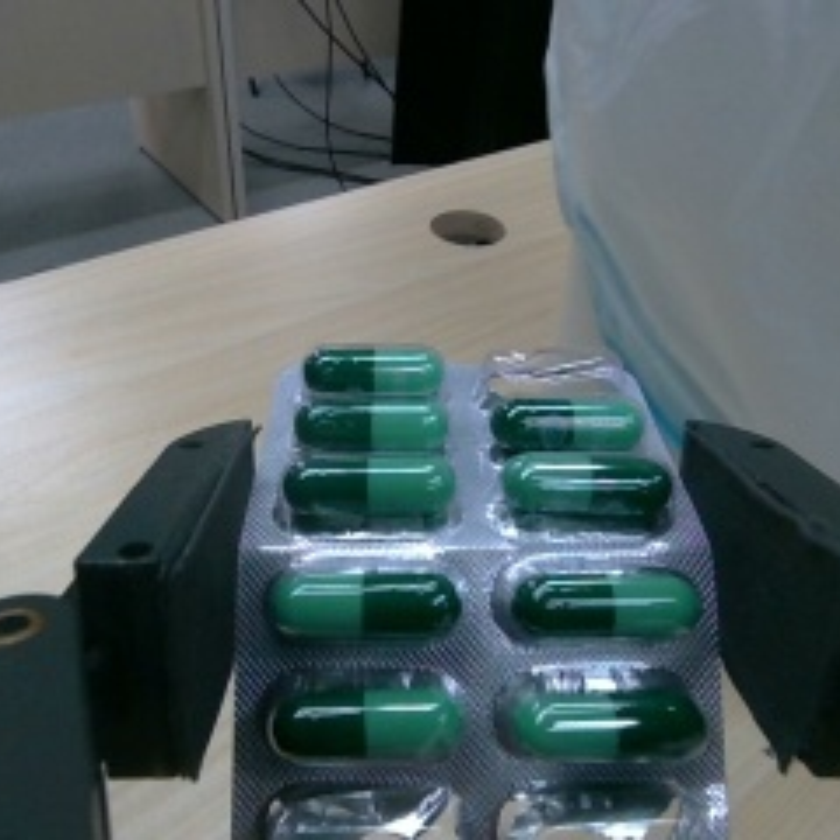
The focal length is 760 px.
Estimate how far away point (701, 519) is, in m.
0.091
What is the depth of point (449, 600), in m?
0.082
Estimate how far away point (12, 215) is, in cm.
169.0
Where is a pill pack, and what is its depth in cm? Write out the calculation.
Pixel: (481, 659)
Endpoints: (239, 593), (712, 593)
Span in pixels = 712 − 239 = 473 px
Physical span ≈ 5.4 cm
Distance = focal length × physical span ÷ span in pixels = 760 × 5.4 ÷ 473 = 8.7 cm
